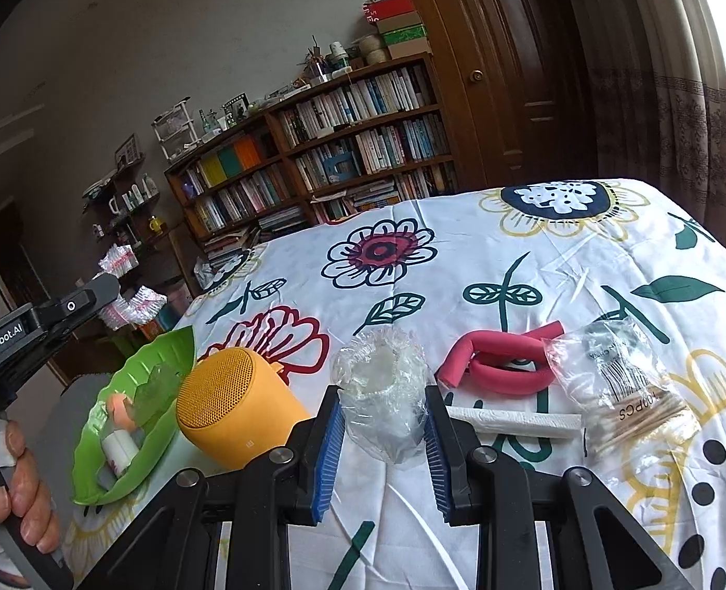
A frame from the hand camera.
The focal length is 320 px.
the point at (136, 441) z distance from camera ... 0.23 metres
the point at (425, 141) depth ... 1.38 metres
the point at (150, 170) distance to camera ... 1.80 metres
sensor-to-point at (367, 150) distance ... 1.43 metres
